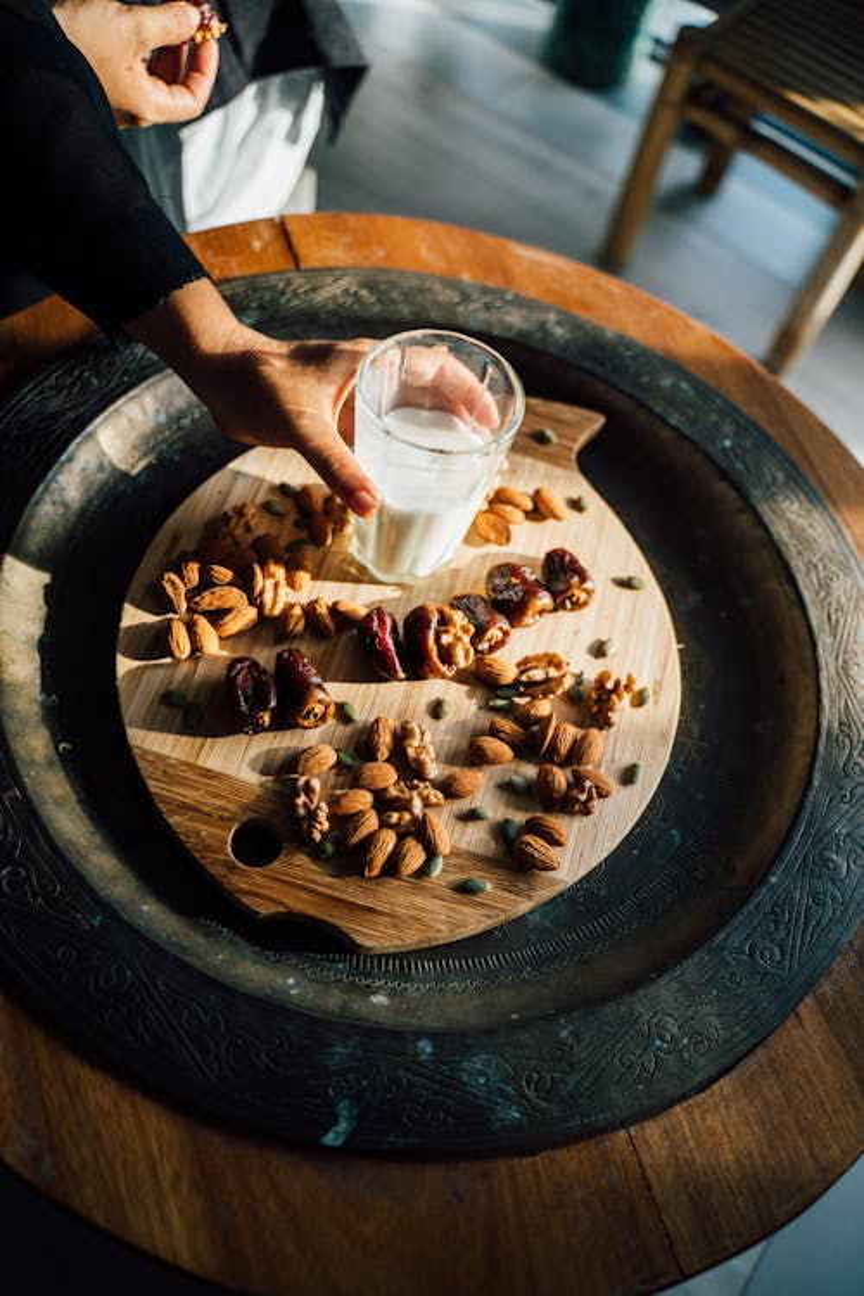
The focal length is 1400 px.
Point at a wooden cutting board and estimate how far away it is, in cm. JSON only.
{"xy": [253, 768], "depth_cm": 62.7}
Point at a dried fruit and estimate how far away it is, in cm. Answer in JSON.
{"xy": [249, 693], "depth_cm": 63.6}
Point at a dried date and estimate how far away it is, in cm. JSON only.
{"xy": [301, 692], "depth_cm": 63.6}
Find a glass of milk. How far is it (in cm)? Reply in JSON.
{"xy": [429, 444], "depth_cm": 66.0}
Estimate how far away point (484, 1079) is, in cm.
55.8
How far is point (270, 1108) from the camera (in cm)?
54.0
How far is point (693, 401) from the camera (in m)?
0.77
